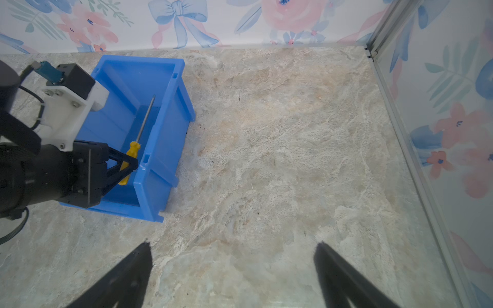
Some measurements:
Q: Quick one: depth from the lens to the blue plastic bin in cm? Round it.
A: 34 centimeters.
